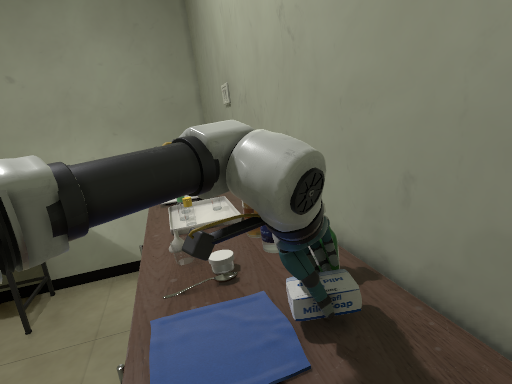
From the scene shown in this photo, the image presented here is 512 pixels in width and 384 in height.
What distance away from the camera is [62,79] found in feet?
7.424

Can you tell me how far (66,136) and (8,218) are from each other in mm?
2483

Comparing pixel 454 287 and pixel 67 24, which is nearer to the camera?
pixel 454 287

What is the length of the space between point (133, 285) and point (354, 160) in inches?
87.81

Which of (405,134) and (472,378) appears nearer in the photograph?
(472,378)

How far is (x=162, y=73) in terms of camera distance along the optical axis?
2424 mm

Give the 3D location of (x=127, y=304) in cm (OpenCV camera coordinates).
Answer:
(-83.8, 73.4, 216.5)

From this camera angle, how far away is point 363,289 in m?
0.531

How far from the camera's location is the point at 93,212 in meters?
0.226

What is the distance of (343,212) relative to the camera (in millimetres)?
685

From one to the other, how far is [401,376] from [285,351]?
5.21 inches

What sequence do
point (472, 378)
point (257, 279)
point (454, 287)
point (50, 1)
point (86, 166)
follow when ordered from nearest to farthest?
1. point (86, 166)
2. point (472, 378)
3. point (454, 287)
4. point (257, 279)
5. point (50, 1)

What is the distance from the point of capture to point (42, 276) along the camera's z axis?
7.855ft

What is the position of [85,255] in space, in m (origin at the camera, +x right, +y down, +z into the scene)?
(-1.294, 0.482, 2.519)

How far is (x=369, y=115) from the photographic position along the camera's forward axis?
53.8 centimetres

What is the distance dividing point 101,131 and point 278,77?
190.3 centimetres

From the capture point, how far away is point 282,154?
10.73 inches

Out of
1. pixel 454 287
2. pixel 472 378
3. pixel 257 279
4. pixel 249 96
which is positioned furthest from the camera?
pixel 249 96

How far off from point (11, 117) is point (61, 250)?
2.562 meters

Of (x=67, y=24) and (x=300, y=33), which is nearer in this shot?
(x=300, y=33)

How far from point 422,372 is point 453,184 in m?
0.217

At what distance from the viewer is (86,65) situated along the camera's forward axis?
7.498 ft

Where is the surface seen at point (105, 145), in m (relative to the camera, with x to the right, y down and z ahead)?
(-1.094, -0.338, 2.413)
